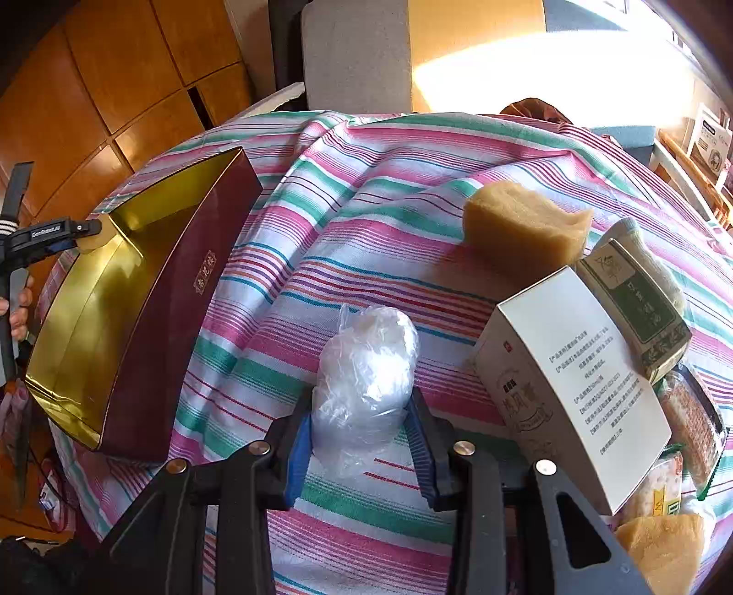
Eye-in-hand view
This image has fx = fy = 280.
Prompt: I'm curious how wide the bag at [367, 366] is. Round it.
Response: 4 centimetres

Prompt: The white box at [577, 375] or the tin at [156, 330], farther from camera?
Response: the tin

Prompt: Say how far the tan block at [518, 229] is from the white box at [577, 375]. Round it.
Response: 8 centimetres

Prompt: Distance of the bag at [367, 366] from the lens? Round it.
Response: 10 centimetres

